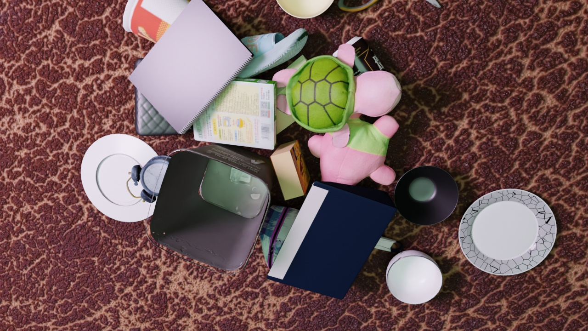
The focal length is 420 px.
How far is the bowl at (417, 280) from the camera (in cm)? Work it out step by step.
Edges: (385, 277), (442, 277)
Real span ≈ 12.1 cm
Span in pixels = 442 - 385 = 57 px
Depth = focal length * real span / span in pixels = 420 * 12.1 / 57 = 89.2 cm
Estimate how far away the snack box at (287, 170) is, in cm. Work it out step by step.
Edges: (282, 144), (299, 196)
Real span ≈ 11.1 cm
Span in pixels = sqrt((299 - 282)^2 + (196 - 144)^2) = 55 px
Depth = focal length * real span / span in pixels = 420 * 11.1 / 55 = 84.8 cm
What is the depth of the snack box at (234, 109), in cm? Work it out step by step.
Edges: (192, 125), (275, 125)
Real span ≈ 16.0 cm
Span in pixels = 275 - 192 = 83 px
Depth = focal length * real span / span in pixels = 420 * 16.0 / 83 = 81.0 cm
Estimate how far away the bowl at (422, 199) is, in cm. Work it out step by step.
Edges: (393, 196), (458, 196)
Real span ≈ 13.3 cm
Span in pixels = 458 - 393 = 65 px
Depth = focal length * real span / span in pixels = 420 * 13.3 / 65 = 85.9 cm
